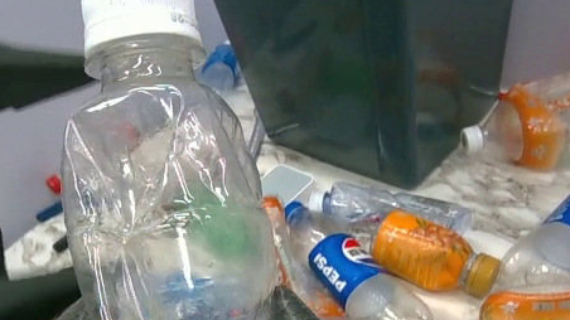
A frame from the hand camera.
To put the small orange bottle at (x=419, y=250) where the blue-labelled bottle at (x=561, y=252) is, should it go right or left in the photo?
right
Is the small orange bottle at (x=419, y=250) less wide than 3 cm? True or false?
False.
